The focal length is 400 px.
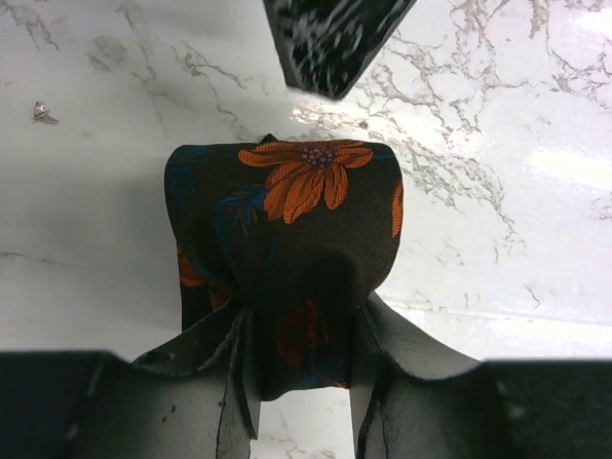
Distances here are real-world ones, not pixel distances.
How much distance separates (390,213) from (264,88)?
0.083 meters

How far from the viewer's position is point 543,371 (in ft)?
0.111

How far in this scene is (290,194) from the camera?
10.4cm

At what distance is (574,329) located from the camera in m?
0.201

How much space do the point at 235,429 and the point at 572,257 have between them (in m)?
0.182

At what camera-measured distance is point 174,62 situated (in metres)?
0.152

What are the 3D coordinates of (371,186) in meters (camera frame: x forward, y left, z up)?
(0.106, -0.017, 0.011)

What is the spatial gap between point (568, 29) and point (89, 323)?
24.0 cm

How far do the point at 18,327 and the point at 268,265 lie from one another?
11.9 centimetres

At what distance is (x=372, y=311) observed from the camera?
0.104 meters

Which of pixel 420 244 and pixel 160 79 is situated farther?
pixel 420 244

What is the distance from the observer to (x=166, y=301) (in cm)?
16.4

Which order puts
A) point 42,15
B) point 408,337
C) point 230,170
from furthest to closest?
1. point 42,15
2. point 230,170
3. point 408,337

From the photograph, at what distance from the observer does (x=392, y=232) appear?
10.6 cm

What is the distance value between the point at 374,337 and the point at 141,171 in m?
0.113

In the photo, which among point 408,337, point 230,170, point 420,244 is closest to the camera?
point 408,337

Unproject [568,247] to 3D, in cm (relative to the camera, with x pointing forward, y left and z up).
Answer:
(19.3, -12.8, -0.9)

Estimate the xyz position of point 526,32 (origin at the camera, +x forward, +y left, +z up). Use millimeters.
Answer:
(174, -96, 86)

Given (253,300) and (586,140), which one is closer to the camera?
(253,300)

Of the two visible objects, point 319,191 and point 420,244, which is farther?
point 420,244

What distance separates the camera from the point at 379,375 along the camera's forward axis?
0.264 ft

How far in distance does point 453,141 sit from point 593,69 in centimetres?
7.6

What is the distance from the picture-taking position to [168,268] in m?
0.163
